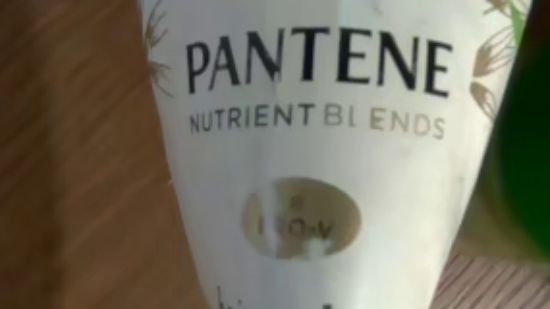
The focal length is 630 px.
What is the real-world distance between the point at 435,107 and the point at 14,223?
158 mm

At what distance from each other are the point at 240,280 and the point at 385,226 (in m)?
0.016

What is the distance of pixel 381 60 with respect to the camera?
0.194 ft

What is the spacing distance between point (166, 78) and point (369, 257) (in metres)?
0.028

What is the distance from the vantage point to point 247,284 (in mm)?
62

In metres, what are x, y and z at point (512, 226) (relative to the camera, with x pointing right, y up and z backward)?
(0.060, -0.018, -0.154)

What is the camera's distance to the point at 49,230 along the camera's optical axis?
18.8 cm

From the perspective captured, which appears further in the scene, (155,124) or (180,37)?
(155,124)

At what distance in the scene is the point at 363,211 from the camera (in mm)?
59

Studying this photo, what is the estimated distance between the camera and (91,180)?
19.1 centimetres

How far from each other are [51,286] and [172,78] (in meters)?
0.140

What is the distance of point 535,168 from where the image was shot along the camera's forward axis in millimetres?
138

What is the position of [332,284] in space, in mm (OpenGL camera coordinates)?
(6, -13, -59)

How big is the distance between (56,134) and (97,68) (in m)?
0.023

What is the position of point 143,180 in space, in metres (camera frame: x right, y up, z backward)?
(-0.040, -0.008, -0.194)

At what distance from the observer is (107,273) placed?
0.624 feet

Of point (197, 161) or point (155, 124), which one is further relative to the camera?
point (155, 124)

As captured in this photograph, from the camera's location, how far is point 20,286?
0.185m

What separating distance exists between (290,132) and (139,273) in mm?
145

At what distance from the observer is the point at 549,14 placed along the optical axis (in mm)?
229
